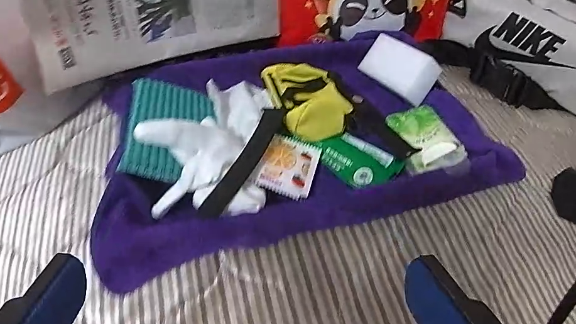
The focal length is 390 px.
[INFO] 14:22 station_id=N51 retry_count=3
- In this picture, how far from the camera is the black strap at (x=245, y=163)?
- 31.2 centimeters
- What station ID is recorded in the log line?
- The station ID is N51.
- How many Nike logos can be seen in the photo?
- One
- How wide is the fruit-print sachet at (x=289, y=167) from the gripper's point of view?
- 4.6 centimeters
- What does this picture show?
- It shows a robot gripper's view of gloves, packets and other small items laid out on a purple cloth over a striped surface.
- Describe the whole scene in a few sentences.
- A purple cloth lies on a striped fabric surface with assorted small items on it, including white and yellow-and-black gloves, a teal ribbed cloth, packets and a white block. Behind it are a newspaper, a red item with a cartoon panda-like face and a white Nike bag. Dark gripper fingers show at the lower edge.
